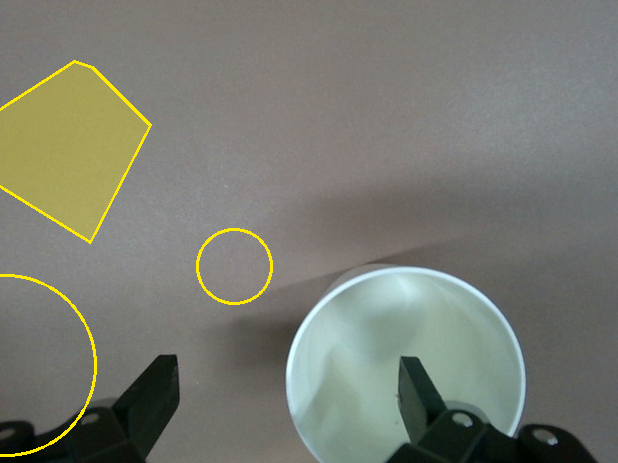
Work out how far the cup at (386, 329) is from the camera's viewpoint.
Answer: I'd estimate 199mm.
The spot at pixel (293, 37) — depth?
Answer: 196mm.
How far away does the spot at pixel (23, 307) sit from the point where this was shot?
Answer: Depth: 210mm.
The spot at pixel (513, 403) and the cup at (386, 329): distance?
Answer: I'd say 70mm.
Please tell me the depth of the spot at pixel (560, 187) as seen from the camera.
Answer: I'd say 196mm.
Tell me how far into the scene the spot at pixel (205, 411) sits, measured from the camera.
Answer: I'd estimate 210mm.
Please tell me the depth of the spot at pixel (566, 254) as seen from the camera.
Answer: 198mm, roughly.
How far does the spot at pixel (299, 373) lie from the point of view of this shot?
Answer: That's 157mm.
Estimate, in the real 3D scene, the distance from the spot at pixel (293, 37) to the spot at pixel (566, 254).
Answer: Roughly 185mm in a straight line.
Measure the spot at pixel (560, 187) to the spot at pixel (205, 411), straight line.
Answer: The distance is about 229mm.
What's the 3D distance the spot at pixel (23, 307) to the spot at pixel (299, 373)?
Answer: That's roughly 167mm.
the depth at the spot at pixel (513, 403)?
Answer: The depth is 142mm.
